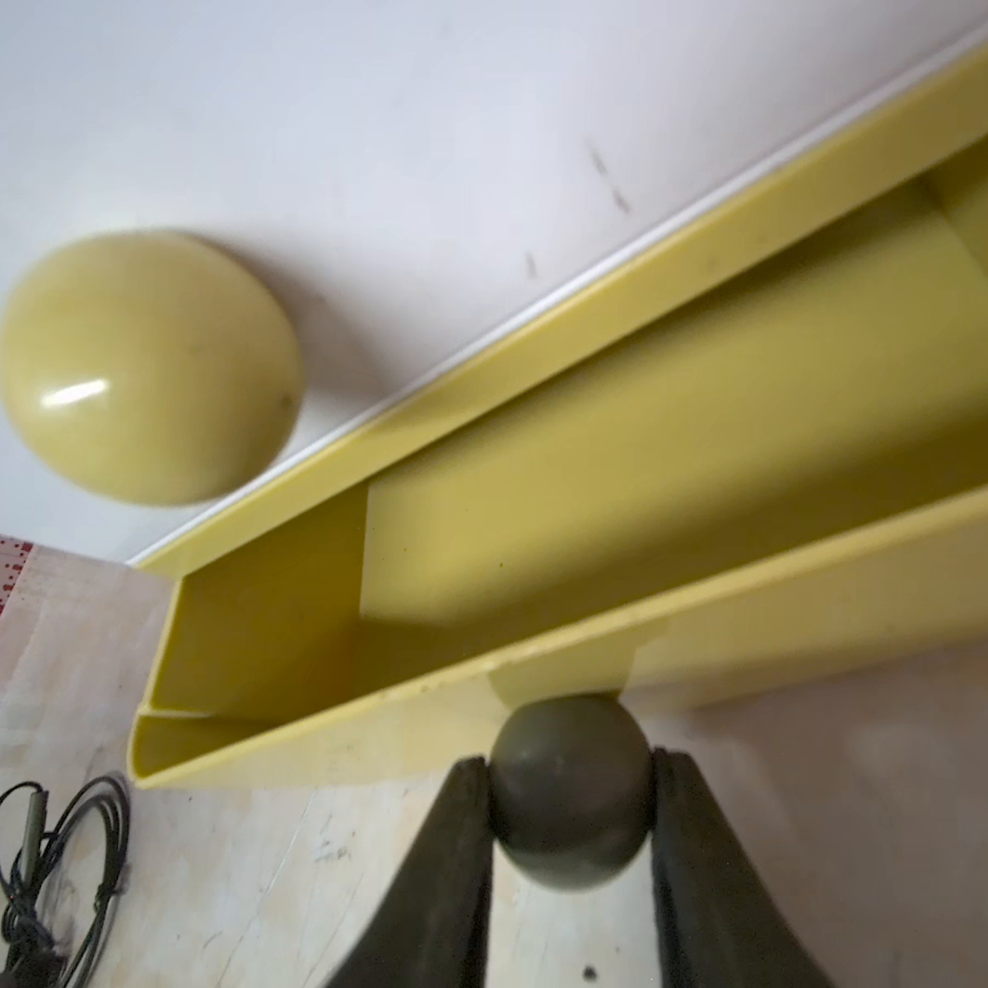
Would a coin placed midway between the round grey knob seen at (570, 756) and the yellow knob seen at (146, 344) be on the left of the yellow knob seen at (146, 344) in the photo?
no
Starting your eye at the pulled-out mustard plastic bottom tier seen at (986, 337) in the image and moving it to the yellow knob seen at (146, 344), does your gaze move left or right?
left
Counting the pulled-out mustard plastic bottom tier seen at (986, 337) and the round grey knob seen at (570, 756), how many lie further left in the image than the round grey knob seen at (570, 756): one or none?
none
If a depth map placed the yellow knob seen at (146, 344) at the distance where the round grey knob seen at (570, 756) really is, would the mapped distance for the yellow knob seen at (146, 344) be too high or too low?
too high
